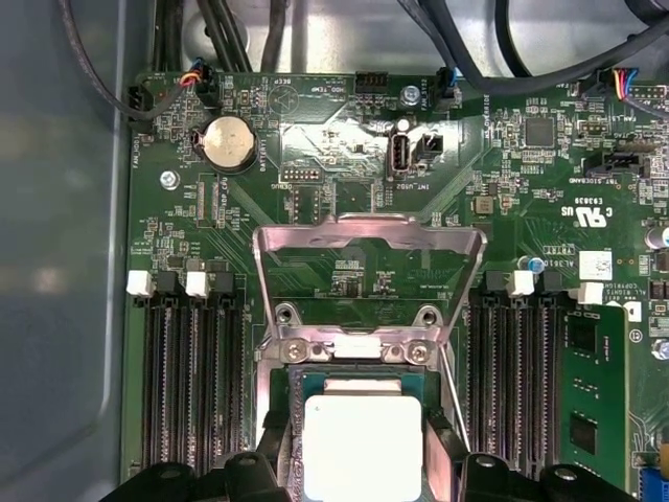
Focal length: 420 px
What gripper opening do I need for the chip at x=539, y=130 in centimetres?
1.2cm
